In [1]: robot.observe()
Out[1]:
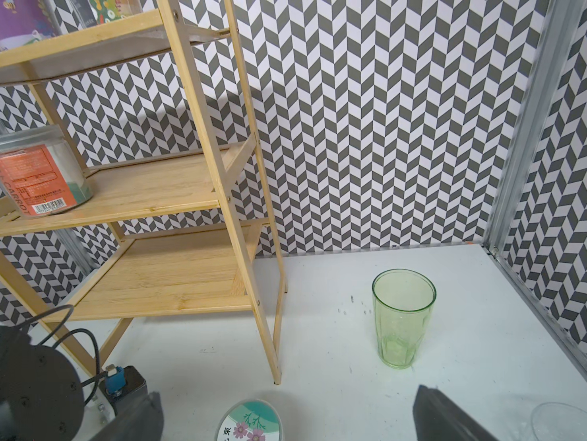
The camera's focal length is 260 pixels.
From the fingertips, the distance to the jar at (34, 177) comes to 36.9 cm.
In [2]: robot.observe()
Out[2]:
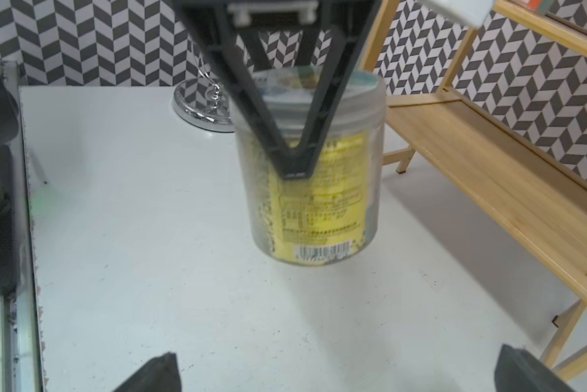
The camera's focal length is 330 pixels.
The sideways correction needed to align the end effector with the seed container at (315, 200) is 0.2 cm to the left.
